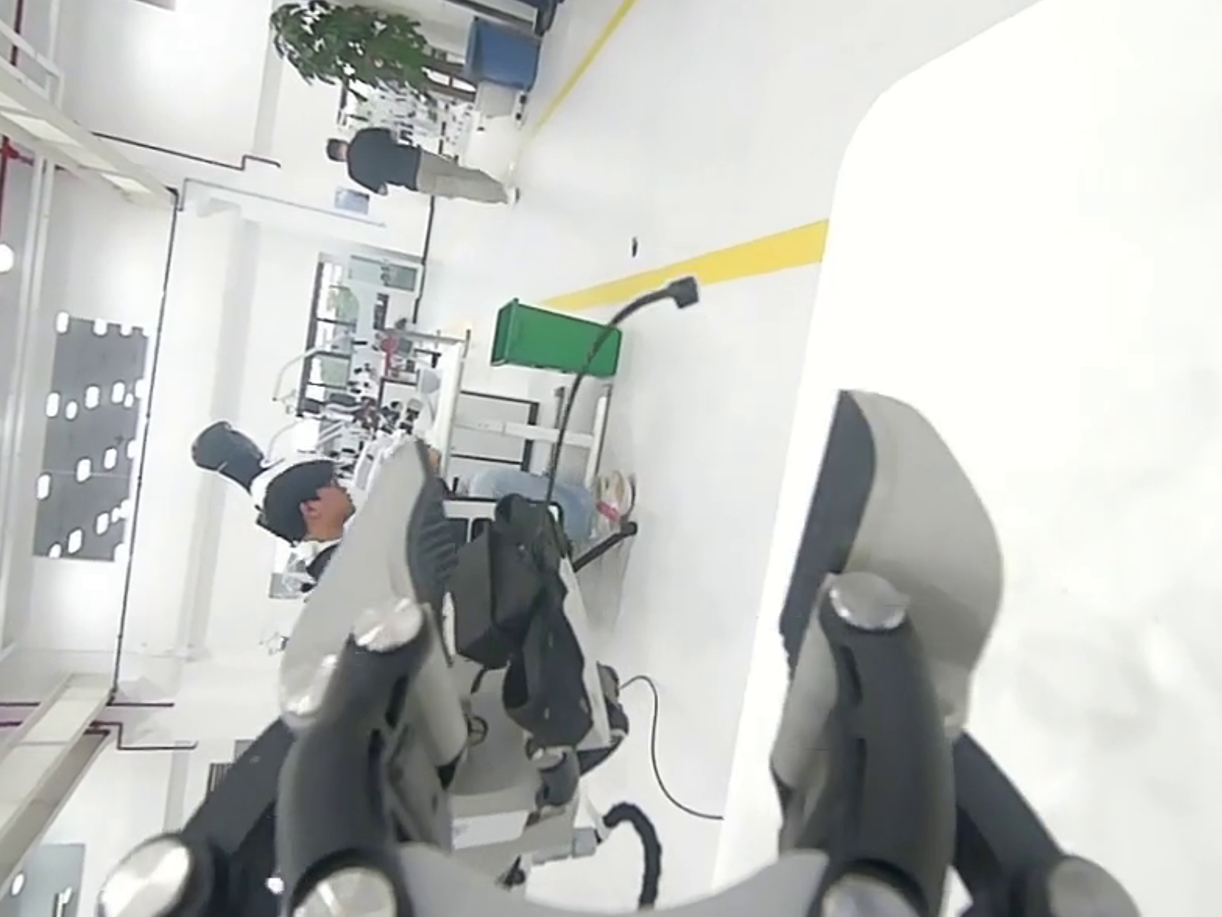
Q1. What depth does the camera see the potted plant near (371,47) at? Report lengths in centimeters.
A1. That's 490.1 centimeters.

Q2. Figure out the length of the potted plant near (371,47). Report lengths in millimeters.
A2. I make the potted plant near (371,47) about 1237 millimeters.

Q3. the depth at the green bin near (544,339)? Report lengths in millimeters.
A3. Roughly 2687 millimeters.

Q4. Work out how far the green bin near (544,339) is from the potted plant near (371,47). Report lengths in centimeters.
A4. About 356.7 centimeters.

